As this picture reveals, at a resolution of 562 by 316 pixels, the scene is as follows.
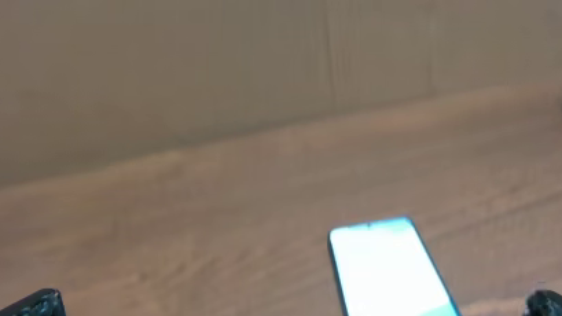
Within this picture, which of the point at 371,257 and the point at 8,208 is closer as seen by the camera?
the point at 371,257

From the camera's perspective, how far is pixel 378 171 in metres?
0.498

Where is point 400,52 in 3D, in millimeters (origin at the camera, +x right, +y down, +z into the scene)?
(169, -148, 628)

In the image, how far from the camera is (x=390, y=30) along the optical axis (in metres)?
0.612

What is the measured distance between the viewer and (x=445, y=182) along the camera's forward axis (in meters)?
0.457

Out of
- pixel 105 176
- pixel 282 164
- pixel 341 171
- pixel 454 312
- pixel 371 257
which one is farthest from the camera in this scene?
pixel 105 176

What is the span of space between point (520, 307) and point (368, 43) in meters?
0.407

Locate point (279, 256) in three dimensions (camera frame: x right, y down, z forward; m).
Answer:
(-0.001, 0.088, 0.399)

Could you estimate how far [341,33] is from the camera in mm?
606

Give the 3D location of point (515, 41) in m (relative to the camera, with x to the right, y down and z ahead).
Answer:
(0.343, -0.169, 0.645)

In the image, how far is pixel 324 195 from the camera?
473 millimetres

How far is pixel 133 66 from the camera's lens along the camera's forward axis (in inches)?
23.50

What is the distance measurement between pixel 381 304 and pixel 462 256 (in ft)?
0.290

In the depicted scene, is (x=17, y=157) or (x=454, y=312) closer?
(x=454, y=312)

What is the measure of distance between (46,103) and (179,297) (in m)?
0.386

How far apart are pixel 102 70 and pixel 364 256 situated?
0.431 m

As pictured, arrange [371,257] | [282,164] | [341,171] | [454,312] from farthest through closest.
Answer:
[282,164], [341,171], [371,257], [454,312]

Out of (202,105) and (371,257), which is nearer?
(371,257)

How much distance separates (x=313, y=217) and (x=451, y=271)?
14.1 centimetres

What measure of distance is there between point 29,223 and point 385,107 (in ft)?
1.603

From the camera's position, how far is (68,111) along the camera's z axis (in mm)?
618

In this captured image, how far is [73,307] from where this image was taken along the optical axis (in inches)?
15.14

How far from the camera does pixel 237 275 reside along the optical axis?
38.7 cm
